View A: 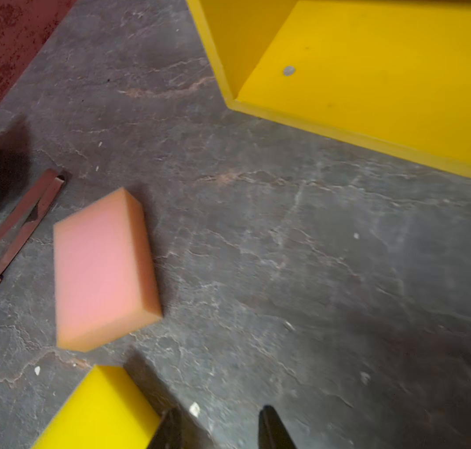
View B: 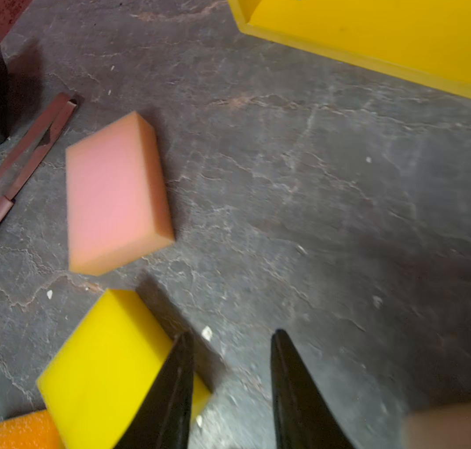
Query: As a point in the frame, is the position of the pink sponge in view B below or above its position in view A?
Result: above
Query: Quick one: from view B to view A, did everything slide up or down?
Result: down
